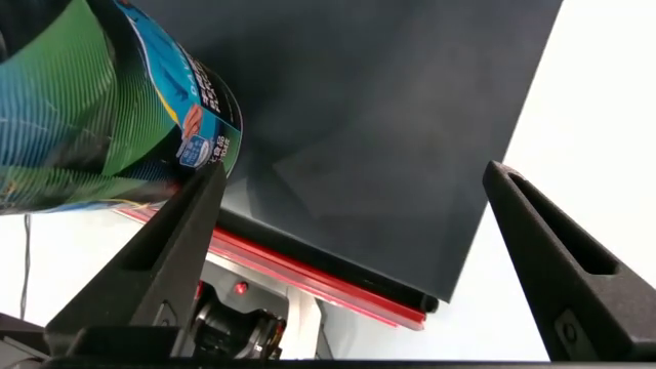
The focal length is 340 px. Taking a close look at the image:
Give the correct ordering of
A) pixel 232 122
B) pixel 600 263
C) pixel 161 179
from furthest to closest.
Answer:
pixel 232 122 > pixel 161 179 > pixel 600 263

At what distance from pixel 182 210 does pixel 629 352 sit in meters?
0.110

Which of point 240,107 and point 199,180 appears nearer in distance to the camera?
point 199,180

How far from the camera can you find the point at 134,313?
67 millimetres

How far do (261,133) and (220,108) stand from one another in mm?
32

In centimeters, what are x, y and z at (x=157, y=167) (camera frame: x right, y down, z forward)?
(-5.7, -0.6, 11.2)

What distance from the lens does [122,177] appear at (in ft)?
0.333

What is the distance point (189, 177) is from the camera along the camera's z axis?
0.130 meters

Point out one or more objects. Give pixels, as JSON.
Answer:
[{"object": "canister", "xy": [104, 103]}]

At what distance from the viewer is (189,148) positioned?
122mm

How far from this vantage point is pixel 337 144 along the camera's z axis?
0.167 metres

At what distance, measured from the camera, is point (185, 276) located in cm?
9.0

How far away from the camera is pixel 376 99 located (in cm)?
16.9

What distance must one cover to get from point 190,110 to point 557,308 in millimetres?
125

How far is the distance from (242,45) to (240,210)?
86 mm

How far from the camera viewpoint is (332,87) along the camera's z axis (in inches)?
6.69

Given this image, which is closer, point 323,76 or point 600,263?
point 600,263

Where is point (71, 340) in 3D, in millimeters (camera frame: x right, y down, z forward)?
(-48, 29, 63)
